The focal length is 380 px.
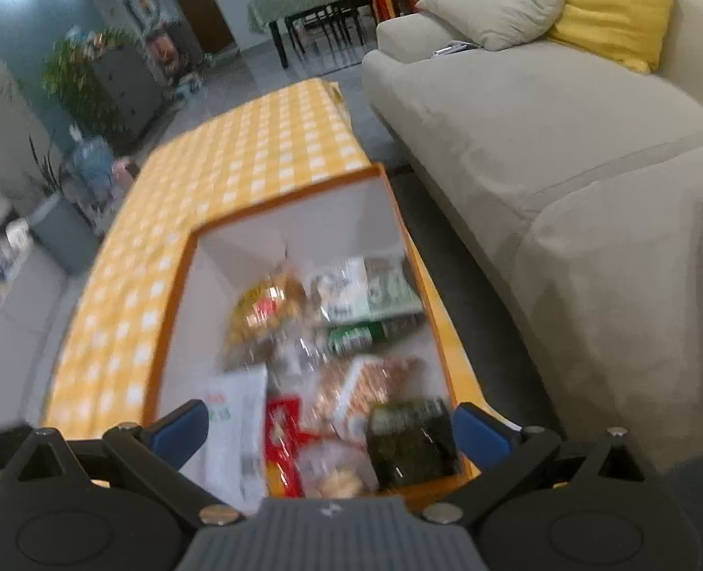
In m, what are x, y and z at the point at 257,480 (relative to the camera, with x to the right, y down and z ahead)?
(-0.071, 0.148, 0.256)

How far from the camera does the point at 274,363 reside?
34.1cm

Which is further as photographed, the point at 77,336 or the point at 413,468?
the point at 77,336

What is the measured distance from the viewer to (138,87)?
9.407 feet

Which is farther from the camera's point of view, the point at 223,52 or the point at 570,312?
the point at 223,52

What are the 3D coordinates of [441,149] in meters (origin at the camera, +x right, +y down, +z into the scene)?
(0.178, -0.269, 0.701)

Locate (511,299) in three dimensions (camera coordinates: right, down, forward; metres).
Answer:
(0.253, 0.020, 0.563)

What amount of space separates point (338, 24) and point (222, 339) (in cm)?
381.6

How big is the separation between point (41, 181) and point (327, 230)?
7.451 ft

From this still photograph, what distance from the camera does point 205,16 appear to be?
4.115 meters

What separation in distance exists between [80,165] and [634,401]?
304.0 cm

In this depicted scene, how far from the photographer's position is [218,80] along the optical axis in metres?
3.638

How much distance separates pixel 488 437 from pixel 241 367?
0.958ft

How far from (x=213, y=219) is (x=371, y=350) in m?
0.209

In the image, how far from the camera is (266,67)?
10.789ft

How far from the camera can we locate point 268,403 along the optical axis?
314 mm

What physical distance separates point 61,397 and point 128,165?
1.810 m

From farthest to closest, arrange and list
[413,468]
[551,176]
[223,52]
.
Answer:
[223,52]
[551,176]
[413,468]

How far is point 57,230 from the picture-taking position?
55.59 inches

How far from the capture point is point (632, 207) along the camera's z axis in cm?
37.2

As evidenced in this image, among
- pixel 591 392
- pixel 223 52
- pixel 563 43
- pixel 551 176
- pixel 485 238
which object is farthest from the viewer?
pixel 223 52

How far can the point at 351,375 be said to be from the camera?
0.300 metres

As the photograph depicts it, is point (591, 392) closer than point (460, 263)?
Yes
